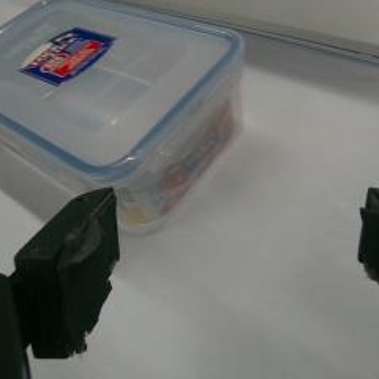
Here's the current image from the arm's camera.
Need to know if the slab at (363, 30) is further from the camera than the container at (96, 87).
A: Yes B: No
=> A
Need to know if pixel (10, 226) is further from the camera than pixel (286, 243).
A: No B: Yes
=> B
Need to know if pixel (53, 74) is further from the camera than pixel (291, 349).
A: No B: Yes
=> B
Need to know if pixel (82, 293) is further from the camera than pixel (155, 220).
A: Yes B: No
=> B
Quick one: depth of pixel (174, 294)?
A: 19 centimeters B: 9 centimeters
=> A
